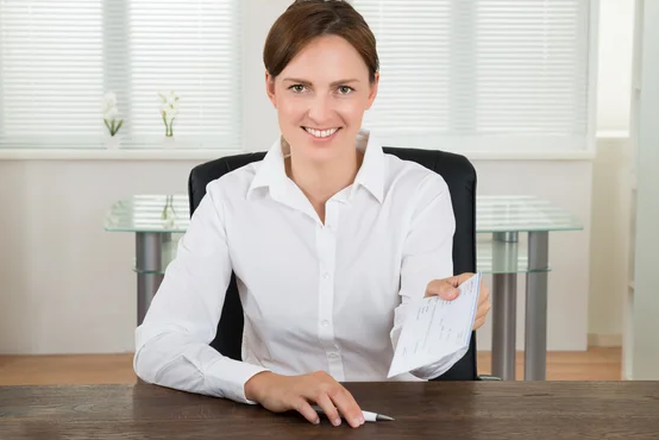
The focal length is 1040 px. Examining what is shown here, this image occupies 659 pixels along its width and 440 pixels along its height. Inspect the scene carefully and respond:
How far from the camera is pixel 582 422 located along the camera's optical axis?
140cm

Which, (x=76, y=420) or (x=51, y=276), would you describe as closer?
(x=76, y=420)

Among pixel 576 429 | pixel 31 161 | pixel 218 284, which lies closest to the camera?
pixel 576 429

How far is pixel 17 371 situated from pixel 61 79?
1287 mm

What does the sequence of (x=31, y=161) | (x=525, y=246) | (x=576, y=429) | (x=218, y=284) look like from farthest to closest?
(x=31, y=161)
(x=525, y=246)
(x=218, y=284)
(x=576, y=429)

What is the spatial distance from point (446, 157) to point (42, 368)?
2.83 m

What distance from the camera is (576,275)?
184 inches

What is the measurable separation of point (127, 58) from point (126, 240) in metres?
0.81

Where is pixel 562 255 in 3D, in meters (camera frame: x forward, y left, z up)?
(4.64, -1.04, -0.16)

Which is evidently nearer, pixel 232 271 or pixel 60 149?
pixel 232 271

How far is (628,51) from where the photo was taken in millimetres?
4801

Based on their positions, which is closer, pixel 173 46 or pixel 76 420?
pixel 76 420

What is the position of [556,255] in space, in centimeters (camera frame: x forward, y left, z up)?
(465, -102, -16)

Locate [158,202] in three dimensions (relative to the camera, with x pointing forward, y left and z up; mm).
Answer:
(3353, 552, 56)

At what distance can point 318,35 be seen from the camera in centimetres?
187

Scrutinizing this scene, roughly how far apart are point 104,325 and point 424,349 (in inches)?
134

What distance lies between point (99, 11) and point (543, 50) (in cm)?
197

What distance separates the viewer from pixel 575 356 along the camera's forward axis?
4642 mm

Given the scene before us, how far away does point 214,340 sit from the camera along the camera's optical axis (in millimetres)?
2035

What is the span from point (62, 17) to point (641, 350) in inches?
110

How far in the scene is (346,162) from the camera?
6.54ft

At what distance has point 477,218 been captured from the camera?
3.08m

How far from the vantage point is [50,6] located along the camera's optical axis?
14.9ft
